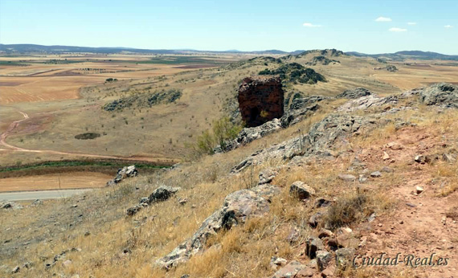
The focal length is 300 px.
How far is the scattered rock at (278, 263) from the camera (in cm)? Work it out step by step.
Endpoints: (270, 262), (287, 262)
Real span ≈ 36.6 cm
Apparent span = 287 - 270 = 17 px
Distance from the camera = focal length * real span / apparent span = 300 * 36.6 / 17 = 645.9 cm
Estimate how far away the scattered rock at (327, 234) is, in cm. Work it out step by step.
Endpoints: (318, 236), (334, 233)
Real span ≈ 36.4 cm
Apparent span = sqrt((334 - 318)^2 + (236 - 233)^2) = 16 px
Distance from the camera = focal length * real span / apparent span = 300 * 36.4 / 16 = 682.5 cm
